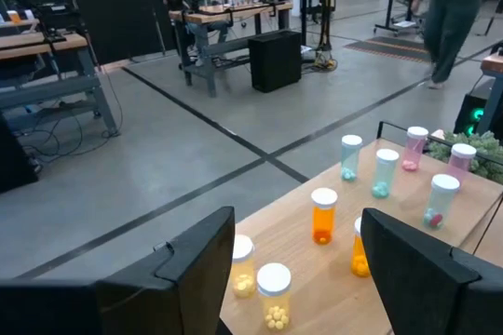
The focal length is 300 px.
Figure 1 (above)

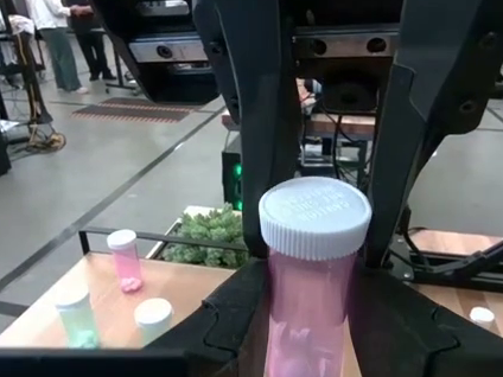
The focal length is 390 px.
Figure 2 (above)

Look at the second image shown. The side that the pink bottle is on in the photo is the left.
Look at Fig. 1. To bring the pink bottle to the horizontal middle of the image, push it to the left.
